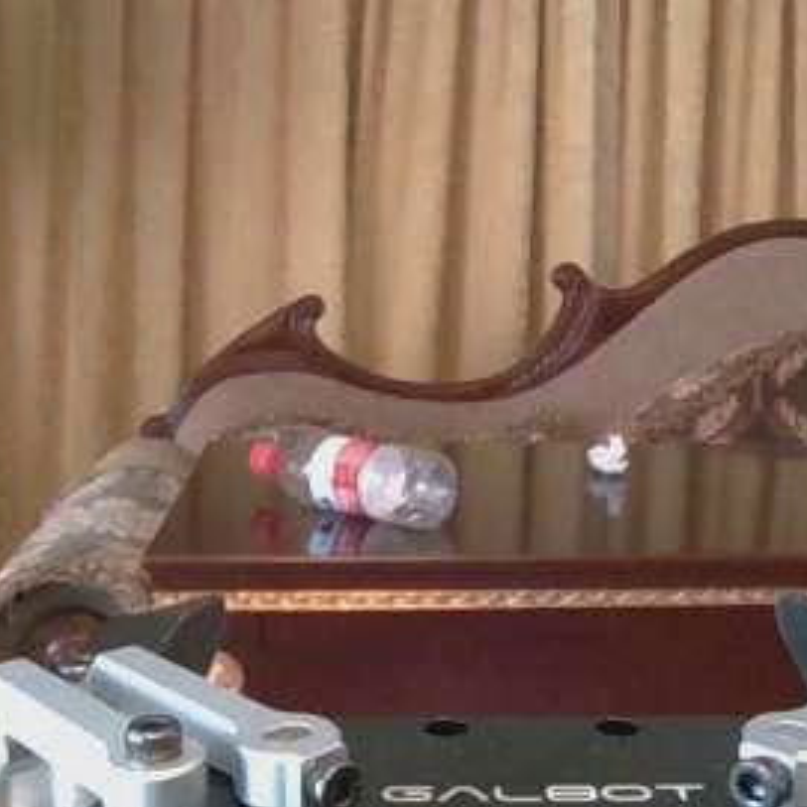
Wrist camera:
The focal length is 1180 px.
How wide is the bottle from the gripper's point of view? Use centimeters. A rough figure will do. Answer in JSON. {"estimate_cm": 7}
Looking at this photo, what's the depth of the bottle? Use centimeters. A rough figure will do. Answer in JSON. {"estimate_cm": 97}
